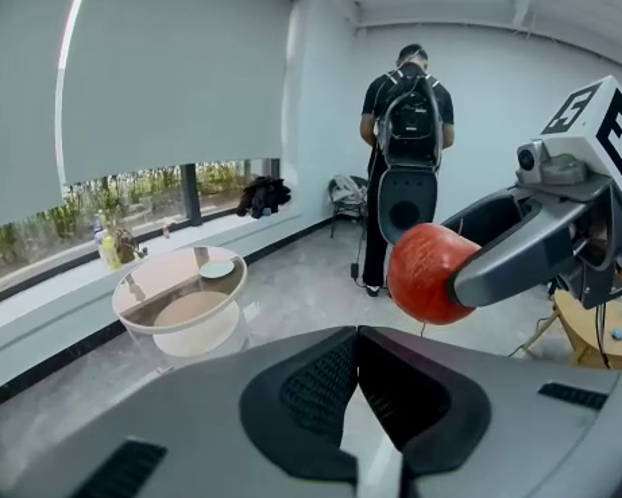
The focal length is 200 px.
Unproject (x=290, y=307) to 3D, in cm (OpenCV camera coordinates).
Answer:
(-15.4, 42.5, 150.8)

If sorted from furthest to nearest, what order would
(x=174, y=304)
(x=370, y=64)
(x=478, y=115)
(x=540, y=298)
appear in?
(x=370, y=64)
(x=478, y=115)
(x=540, y=298)
(x=174, y=304)

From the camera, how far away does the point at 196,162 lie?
149.4 centimetres

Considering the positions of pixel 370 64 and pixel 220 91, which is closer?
pixel 220 91

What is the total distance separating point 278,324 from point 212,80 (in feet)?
6.23

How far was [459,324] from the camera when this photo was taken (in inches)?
46.88

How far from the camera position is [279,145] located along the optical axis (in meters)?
2.10

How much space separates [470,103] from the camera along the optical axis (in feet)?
5.24

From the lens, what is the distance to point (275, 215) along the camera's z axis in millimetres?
2098

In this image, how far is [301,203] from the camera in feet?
7.80

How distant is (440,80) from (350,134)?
145.8 centimetres

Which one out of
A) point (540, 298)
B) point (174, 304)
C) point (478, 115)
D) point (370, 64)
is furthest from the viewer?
point (370, 64)

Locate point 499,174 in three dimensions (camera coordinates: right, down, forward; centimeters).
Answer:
(223.1, -88.3, 168.4)

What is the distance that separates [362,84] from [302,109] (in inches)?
48.08

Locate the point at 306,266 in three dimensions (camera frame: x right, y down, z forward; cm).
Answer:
(-4.1, 17.1, 200.9)

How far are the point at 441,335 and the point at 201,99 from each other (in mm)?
2464

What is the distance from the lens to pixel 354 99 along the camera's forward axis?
2.43 meters

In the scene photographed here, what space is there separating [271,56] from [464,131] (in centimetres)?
235.1

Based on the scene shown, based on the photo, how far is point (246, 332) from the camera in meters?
1.10

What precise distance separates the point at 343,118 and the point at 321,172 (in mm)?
874

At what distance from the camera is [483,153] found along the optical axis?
1.72 metres

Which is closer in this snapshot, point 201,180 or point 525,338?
point 525,338

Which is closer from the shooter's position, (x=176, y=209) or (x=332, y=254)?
(x=176, y=209)
